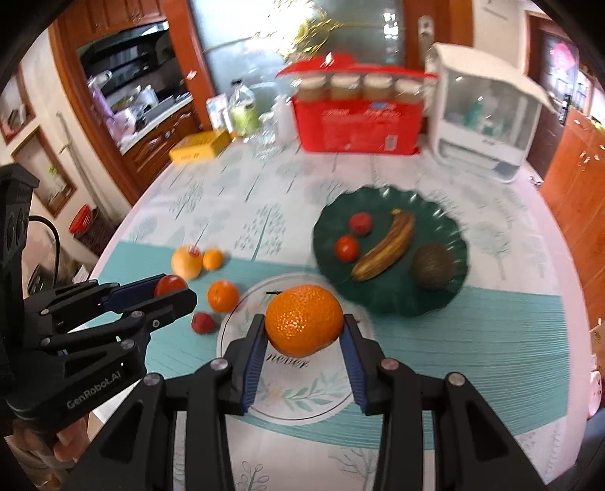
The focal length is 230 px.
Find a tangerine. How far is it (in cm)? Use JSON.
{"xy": [305, 320], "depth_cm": 10.0}
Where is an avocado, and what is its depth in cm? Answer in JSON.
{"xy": [433, 264], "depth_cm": 24.9}
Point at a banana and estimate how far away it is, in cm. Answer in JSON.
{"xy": [383, 246], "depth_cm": 29.2}
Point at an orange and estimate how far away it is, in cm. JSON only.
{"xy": [223, 296], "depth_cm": 29.1}
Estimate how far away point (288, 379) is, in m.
0.251
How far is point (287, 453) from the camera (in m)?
0.197
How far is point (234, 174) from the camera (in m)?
0.514
